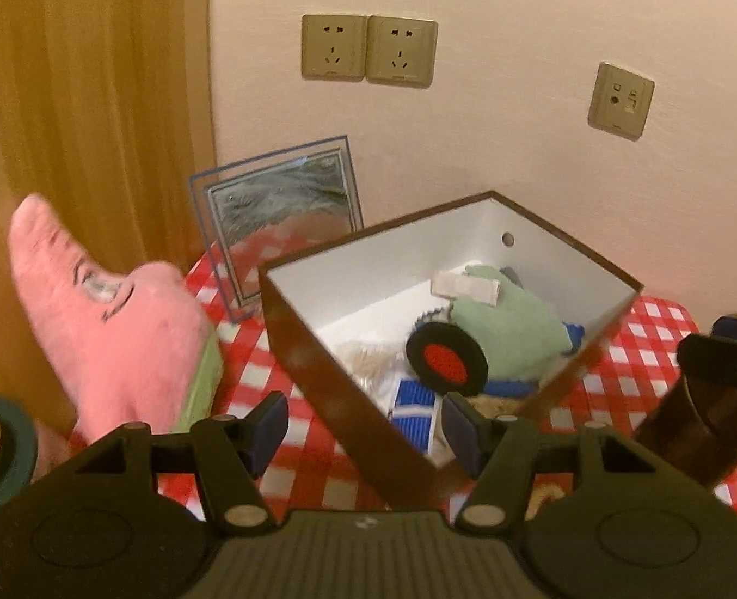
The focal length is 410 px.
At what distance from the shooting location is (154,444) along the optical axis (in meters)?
0.081

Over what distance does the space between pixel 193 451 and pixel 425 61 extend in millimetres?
499

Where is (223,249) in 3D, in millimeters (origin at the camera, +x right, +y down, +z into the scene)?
(-158, -55, 425)

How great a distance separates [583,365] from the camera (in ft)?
1.139

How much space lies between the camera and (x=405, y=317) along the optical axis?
491mm

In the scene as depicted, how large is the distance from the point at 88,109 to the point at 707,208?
0.810 meters

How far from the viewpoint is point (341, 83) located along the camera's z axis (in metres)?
0.478

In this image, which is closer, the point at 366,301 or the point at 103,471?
the point at 103,471

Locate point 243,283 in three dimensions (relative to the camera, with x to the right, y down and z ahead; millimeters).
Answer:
(-143, -18, 452)

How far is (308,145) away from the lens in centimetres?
46.9

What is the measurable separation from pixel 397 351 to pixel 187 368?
232 mm

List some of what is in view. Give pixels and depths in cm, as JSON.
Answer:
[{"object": "red-and-white checked cloth", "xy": [644, 348], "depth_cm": 47.2}, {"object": "pale green plush", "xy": [508, 321], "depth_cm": 42.4}, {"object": "box", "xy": [323, 370], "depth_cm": 30.9}, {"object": "pink plush star", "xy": [116, 332], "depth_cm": 26.1}, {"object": "black disc", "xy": [448, 359], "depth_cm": 39.4}]

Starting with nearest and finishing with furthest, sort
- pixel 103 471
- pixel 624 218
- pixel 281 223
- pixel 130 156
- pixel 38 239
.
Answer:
pixel 103 471 → pixel 38 239 → pixel 130 156 → pixel 281 223 → pixel 624 218

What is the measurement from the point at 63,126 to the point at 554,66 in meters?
0.541

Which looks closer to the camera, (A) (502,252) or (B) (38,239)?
(B) (38,239)

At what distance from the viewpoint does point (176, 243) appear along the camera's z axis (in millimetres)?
505

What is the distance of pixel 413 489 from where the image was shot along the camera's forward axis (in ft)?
0.827

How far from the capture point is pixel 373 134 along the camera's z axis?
51.8 cm
